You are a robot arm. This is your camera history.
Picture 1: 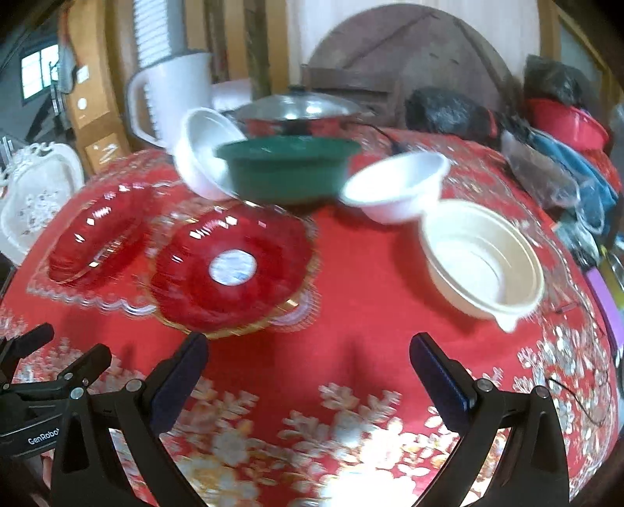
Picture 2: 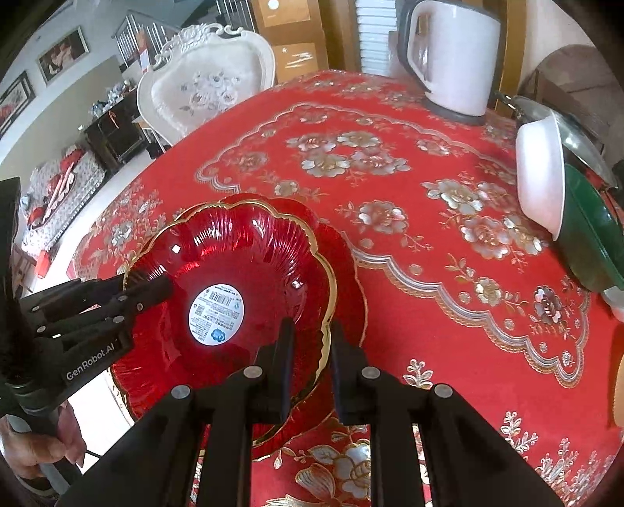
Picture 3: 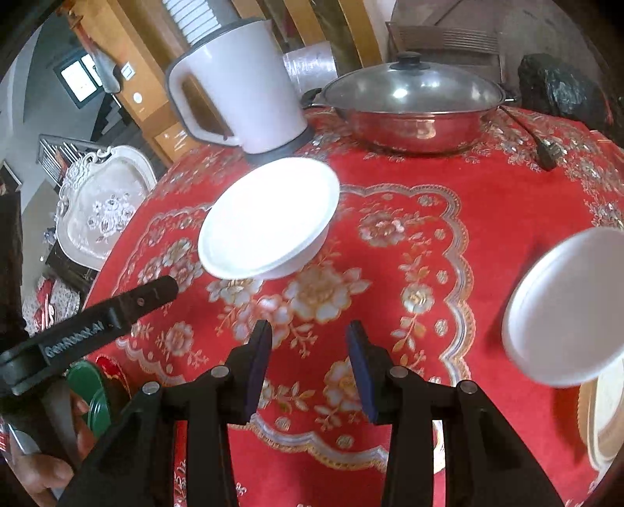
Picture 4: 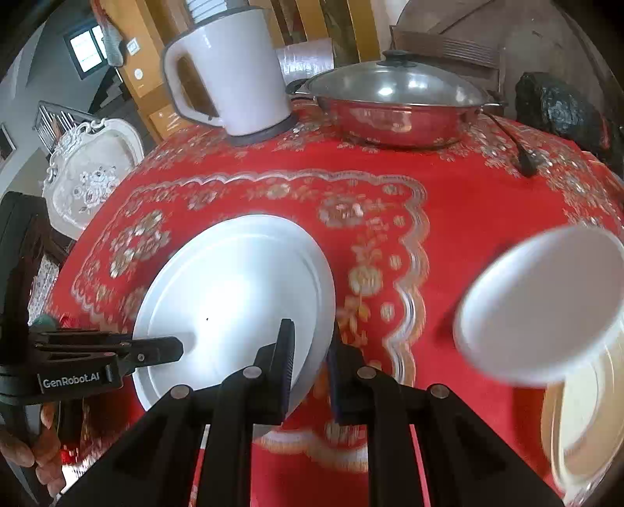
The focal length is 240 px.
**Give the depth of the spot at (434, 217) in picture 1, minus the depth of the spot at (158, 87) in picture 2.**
-28.4 cm

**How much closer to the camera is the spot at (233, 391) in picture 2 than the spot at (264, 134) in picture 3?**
27.7 cm

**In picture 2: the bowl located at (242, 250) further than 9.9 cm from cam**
yes

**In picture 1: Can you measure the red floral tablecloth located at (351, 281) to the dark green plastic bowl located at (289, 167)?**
12.0 cm

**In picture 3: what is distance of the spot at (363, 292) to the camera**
19.9 cm

